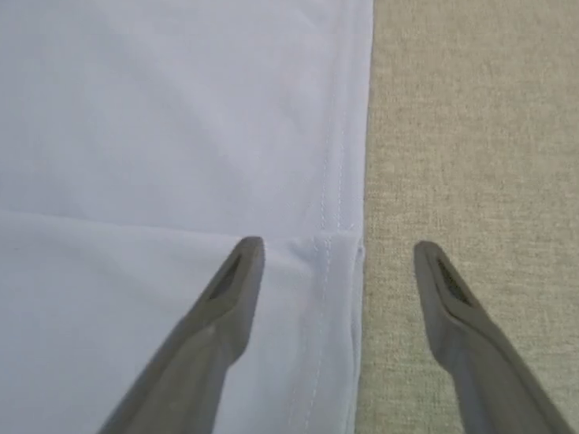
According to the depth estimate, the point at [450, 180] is 5.9 inches from the camera.
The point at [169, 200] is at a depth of 6.7 inches.
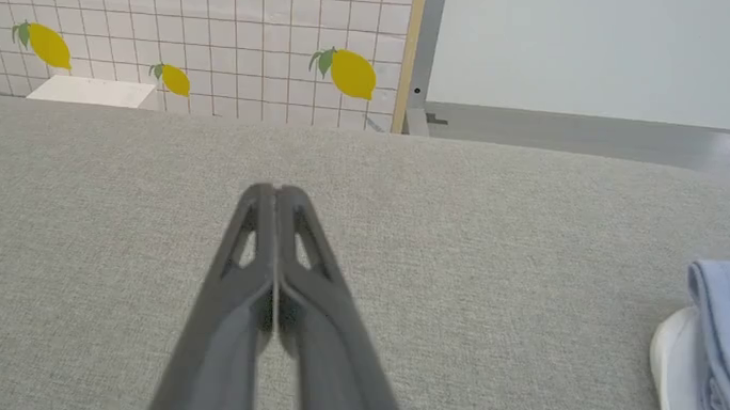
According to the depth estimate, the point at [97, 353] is 9.5 inches from the camera.
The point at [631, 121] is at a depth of 46.0 inches.
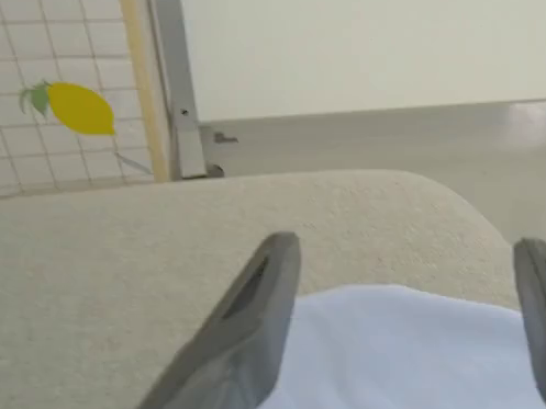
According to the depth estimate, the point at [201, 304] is 12.2 inches from the camera.
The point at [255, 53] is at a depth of 40.5 inches.
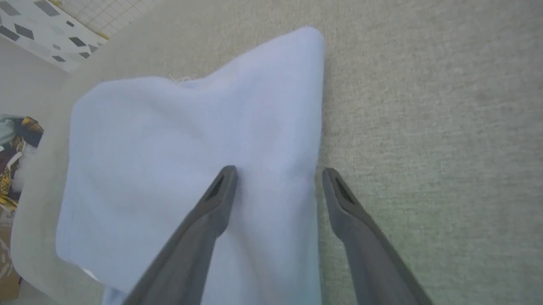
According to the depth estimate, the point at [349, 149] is 4.6 inches from the camera.
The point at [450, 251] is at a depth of 3.4 inches.
